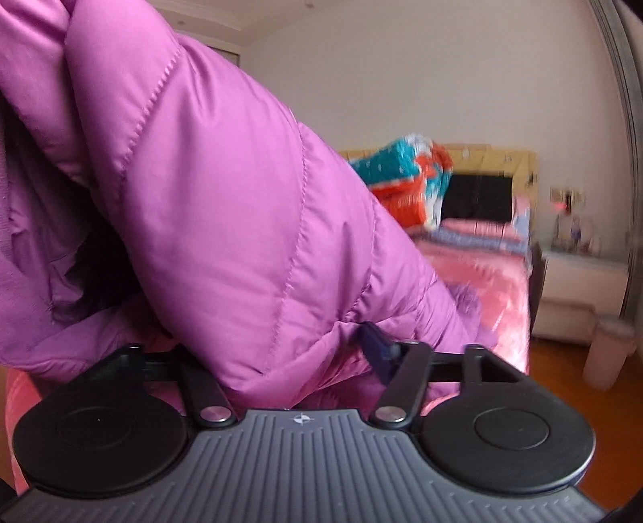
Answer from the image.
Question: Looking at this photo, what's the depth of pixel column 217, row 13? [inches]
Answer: 79.3 in.

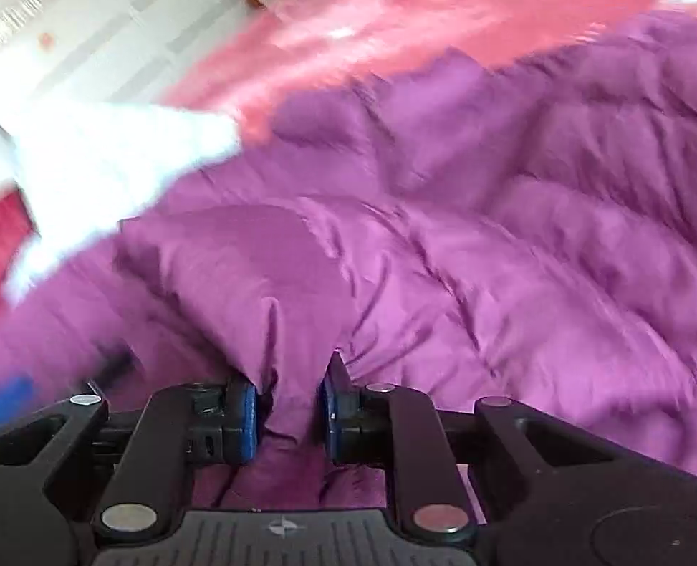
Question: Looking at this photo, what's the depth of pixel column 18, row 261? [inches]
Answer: 17.9 in.

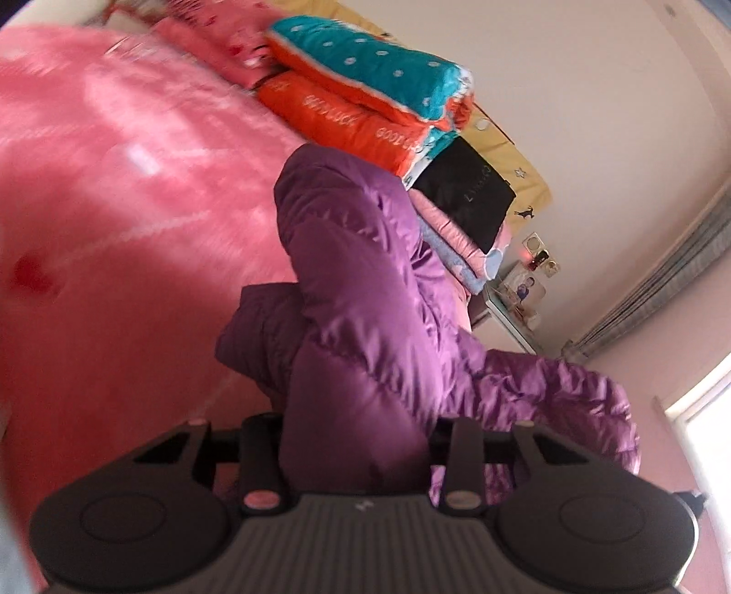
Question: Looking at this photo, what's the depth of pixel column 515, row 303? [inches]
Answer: 63.4 in.

